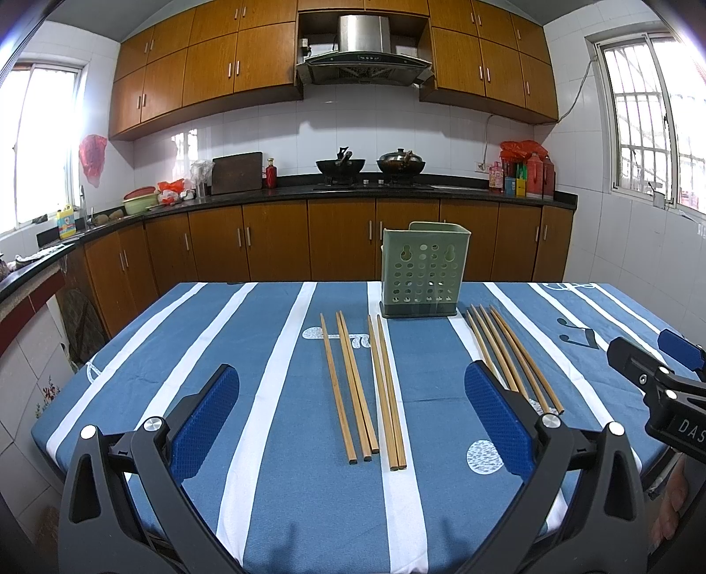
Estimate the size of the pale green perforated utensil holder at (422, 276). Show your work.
Actual span ≈ 15.9 cm
Edges: (422, 317), (427, 222)
Apparent span = √((427 − 422)² + (317 − 222)²) = 95 px
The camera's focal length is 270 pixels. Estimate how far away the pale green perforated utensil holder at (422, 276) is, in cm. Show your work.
Distance from the camera = focal length × actual span / apparent span = 270 × 15.9 / 95 = 45.2 cm
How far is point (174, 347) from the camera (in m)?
0.34
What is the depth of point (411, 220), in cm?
152.9
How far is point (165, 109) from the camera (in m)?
1.29
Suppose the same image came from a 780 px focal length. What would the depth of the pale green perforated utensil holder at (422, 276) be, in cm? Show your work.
Distance from the camera = focal length × actual span / apparent span = 780 × 15.9 / 95 = 130.5 cm
